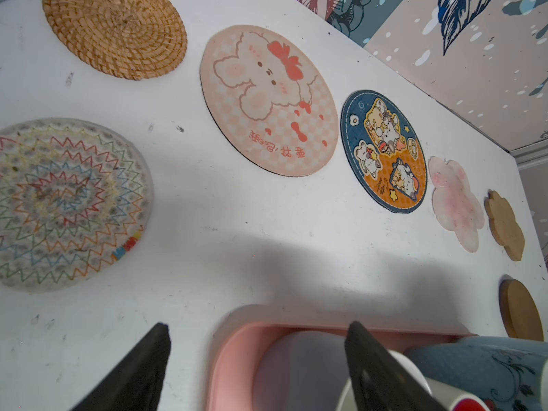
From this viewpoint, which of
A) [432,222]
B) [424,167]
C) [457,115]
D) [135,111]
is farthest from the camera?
[457,115]

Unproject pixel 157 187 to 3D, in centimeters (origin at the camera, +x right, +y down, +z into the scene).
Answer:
(-9.2, -1.3, 17.5)

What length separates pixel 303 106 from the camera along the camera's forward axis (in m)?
0.28

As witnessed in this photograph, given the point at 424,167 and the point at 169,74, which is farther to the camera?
the point at 424,167

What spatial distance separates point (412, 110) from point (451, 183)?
137mm

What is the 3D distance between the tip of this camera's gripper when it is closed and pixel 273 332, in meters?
0.10

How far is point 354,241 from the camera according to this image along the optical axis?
0.893 feet

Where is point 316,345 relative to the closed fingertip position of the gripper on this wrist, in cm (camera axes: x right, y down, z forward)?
(3.5, 3.9, 6.3)

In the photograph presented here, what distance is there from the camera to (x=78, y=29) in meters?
0.17

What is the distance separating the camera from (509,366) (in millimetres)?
194

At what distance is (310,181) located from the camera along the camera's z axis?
0.852ft

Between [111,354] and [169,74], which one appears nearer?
[111,354]

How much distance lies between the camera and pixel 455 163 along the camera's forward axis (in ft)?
1.48

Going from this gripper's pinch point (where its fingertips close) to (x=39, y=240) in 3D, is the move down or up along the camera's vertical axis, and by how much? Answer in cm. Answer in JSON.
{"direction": "up", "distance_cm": 2.8}

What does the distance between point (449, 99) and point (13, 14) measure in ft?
2.28

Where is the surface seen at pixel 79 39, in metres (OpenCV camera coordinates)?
(-0.152, -0.121, 0.165)

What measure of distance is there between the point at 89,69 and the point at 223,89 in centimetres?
11.2

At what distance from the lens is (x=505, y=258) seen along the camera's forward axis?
0.46 m

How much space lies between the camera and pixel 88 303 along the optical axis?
138 millimetres

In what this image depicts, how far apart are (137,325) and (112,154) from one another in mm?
114

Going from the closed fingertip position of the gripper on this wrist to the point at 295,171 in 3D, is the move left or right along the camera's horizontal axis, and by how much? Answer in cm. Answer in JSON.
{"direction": "right", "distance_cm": 3.0}

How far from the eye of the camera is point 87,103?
0.16 m

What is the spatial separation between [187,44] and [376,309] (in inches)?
12.84

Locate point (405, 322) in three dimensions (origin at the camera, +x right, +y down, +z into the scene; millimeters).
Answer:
(151, 127, 283)

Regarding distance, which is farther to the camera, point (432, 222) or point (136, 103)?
point (432, 222)

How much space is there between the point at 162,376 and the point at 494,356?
0.26 metres

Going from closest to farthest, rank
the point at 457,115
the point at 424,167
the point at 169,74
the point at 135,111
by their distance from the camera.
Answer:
the point at 135,111 → the point at 169,74 → the point at 424,167 → the point at 457,115
